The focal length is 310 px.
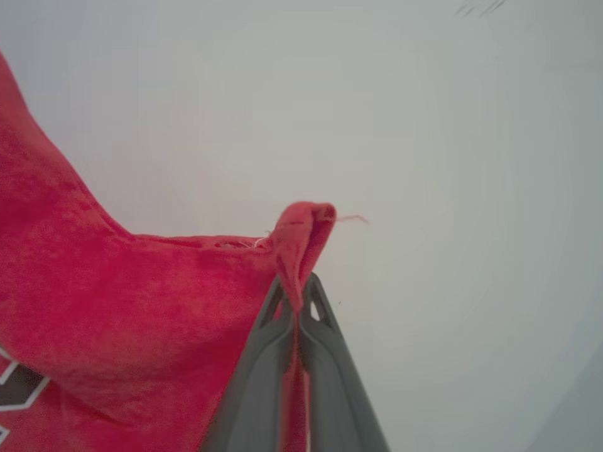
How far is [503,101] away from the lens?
249 millimetres

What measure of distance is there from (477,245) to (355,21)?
19.8 cm

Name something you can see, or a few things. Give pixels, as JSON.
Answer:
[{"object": "hem", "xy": [302, 236]}, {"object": "garment", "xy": [98, 326]}]

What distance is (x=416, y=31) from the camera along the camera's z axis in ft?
0.815

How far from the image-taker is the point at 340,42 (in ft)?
0.800

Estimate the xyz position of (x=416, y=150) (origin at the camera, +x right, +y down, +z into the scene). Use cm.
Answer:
(8.9, -5.8, 24.8)

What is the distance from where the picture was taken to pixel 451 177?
249 millimetres

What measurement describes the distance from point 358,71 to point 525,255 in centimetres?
19.7

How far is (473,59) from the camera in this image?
0.248m

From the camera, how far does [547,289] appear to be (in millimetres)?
251

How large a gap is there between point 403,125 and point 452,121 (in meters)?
0.039

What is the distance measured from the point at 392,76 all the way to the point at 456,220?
122mm

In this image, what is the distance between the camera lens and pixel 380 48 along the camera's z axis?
0.807 feet

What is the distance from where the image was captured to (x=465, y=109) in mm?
249

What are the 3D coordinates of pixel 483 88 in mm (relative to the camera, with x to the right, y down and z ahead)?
(141, -107, 249)
